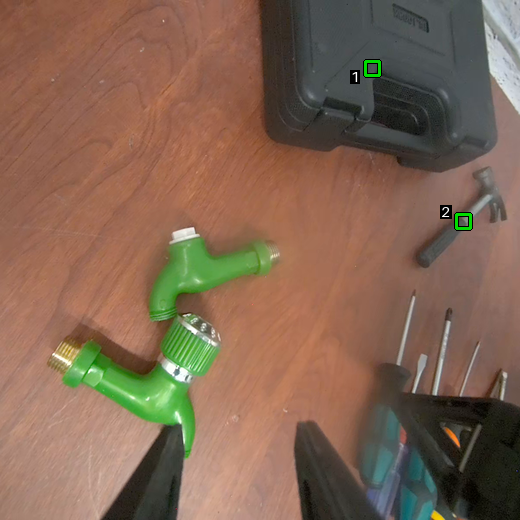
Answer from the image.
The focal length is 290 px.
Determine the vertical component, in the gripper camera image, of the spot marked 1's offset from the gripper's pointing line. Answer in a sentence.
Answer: Moving 0.113 m up aligns it.
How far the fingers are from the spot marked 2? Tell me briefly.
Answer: 0.371 m away.
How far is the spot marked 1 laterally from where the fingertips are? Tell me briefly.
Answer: Probably 0.104 m to the right.
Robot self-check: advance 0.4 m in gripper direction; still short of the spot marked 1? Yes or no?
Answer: no
